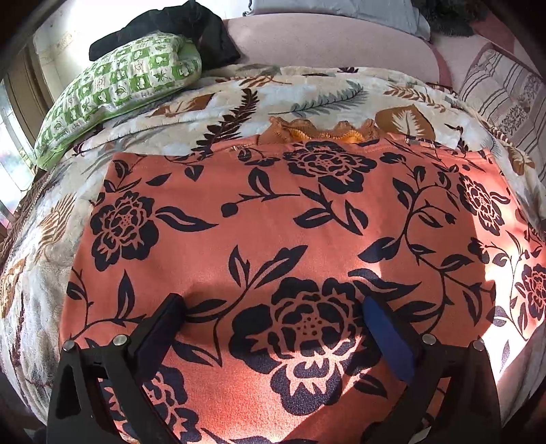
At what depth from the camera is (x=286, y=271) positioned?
108 millimetres

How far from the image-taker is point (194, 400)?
72mm

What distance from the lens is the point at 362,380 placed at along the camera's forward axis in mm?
74

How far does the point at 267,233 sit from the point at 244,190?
0.127 ft

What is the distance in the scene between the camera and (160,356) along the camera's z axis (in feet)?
0.232

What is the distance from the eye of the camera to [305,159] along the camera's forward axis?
0.533 ft

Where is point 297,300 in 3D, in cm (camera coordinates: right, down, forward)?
(1.2, 3.3, 10.0)

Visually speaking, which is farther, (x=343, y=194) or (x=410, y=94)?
(x=410, y=94)

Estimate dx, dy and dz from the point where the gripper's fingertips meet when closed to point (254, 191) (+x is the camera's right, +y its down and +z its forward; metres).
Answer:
(-0.012, -0.064, 0.008)

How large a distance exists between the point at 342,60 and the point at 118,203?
562 millimetres

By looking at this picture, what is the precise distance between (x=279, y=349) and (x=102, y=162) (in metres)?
0.377

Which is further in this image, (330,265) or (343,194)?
(343,194)

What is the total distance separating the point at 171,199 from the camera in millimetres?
143

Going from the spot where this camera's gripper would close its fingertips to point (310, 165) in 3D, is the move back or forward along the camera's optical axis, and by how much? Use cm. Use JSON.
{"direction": "forward", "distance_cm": 2.5}

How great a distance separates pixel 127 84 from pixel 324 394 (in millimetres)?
532

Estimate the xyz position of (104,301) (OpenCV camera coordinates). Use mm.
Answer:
(-110, 44, 100)

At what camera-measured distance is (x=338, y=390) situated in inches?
2.89

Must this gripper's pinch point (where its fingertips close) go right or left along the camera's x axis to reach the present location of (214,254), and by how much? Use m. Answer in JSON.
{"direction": "left", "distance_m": 0.032}

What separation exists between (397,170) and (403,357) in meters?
0.146

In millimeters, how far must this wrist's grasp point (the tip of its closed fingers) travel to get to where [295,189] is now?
67

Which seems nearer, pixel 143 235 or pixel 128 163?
pixel 143 235

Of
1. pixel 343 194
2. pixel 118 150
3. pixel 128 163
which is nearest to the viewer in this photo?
pixel 343 194

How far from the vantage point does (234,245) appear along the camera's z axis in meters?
0.117

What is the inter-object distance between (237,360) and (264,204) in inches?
3.63

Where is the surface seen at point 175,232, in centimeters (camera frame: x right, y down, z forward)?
(-6.3, -0.1, 12.5)

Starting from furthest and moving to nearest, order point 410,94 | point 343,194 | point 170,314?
1. point 410,94
2. point 343,194
3. point 170,314

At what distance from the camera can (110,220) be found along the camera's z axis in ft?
0.448
